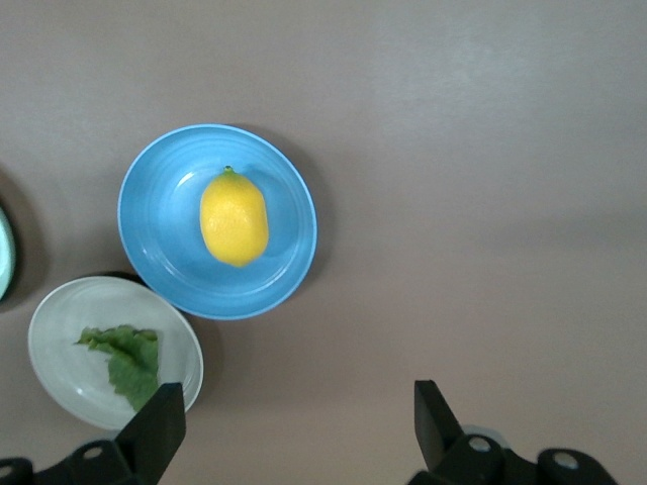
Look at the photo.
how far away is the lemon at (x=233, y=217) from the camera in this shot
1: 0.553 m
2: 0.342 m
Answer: 2
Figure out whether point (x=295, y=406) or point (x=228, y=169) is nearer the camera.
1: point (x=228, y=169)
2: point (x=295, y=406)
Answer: 1
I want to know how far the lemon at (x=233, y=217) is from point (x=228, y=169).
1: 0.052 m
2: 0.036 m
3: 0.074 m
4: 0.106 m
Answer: 1
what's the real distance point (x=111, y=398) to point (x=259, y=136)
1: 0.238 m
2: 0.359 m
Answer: 2
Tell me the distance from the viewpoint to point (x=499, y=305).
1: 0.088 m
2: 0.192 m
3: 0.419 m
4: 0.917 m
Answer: 3
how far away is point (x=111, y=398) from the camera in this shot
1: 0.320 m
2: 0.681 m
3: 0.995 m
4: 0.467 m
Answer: 4
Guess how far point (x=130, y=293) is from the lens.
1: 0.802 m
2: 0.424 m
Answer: 2
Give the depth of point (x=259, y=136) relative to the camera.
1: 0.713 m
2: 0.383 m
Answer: 2
